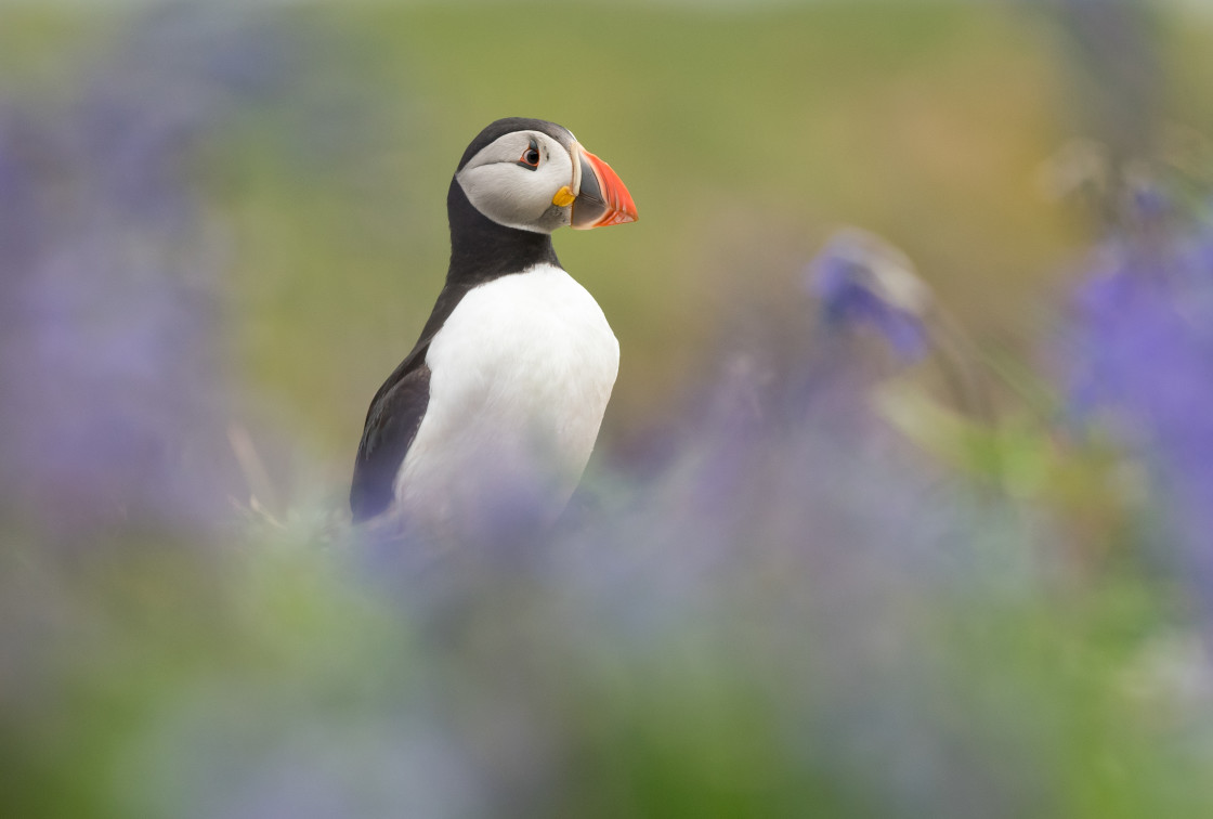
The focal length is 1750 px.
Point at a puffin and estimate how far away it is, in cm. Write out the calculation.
Pixel: (498, 343)
Edge pixels: (444, 529), (564, 129)
Size in pixels = sqrt((564 - 444)**2 + (529 - 129)**2) = 418 px
True size ~ 16.5 cm
Depth = focal length * true size / size in pixels = 1750 * 16.5 / 418 = 69.1 cm
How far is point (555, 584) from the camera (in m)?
0.345
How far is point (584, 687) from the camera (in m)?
0.341
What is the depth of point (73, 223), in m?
0.719
